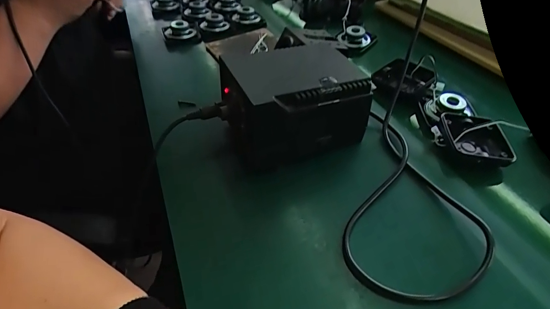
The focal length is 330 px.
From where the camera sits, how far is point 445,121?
15.23 inches

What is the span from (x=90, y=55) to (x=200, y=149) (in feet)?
1.172

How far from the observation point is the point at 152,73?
858 mm

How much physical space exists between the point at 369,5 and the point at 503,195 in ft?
1.552

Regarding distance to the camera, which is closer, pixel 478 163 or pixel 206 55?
pixel 478 163

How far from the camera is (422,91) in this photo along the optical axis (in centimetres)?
44.9

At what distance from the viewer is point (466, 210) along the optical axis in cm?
30.9

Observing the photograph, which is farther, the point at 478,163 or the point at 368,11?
the point at 368,11

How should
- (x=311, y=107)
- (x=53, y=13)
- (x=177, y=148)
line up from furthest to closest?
(x=53, y=13), (x=177, y=148), (x=311, y=107)

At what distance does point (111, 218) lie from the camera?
72.3cm

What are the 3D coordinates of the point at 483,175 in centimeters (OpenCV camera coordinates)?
(22.7, 2.3, 36.5)

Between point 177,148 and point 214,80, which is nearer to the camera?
point 177,148

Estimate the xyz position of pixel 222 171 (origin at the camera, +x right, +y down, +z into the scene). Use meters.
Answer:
(-0.068, 0.022, 0.432)

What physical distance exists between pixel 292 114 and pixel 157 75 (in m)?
0.632

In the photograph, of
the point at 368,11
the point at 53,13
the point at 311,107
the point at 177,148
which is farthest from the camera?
the point at 368,11

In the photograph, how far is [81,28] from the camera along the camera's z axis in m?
0.560

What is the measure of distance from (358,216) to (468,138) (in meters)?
0.190

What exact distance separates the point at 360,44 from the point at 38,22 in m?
0.573

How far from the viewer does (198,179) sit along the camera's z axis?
430mm

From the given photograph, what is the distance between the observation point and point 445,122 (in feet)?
1.269

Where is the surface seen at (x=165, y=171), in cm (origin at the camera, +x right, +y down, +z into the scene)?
(-13.6, 2.2, 41.4)

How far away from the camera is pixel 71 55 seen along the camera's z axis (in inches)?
24.43

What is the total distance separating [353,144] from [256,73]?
145mm
